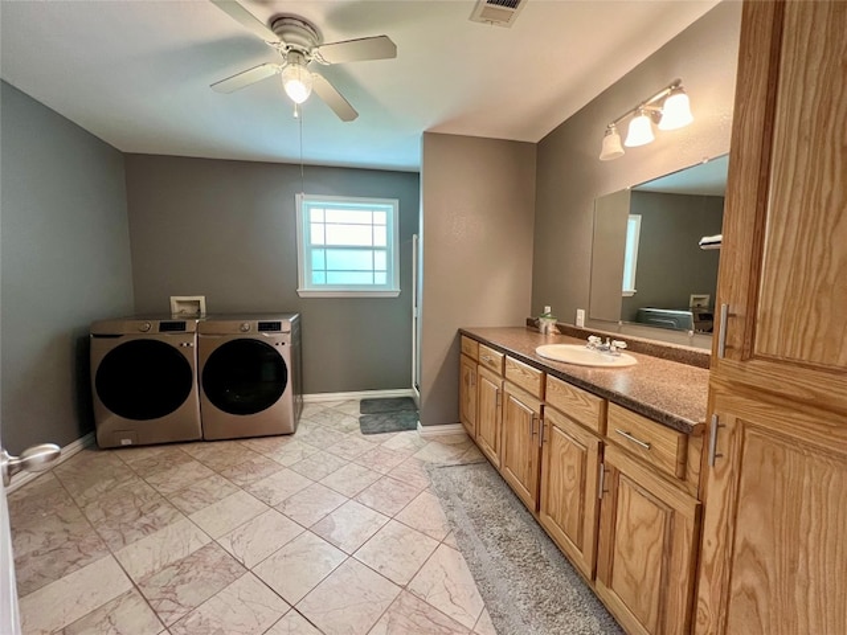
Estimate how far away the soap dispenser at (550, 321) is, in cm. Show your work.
Edges: (548, 305), (548, 334)
Real span ≈ 21.3 cm
Span in pixels = 334 − 305 = 29 px
Focal length ≈ 340 px
Depth = focal length × real span ÷ span in pixels = 340 × 21.3 ÷ 29 = 249.7 cm
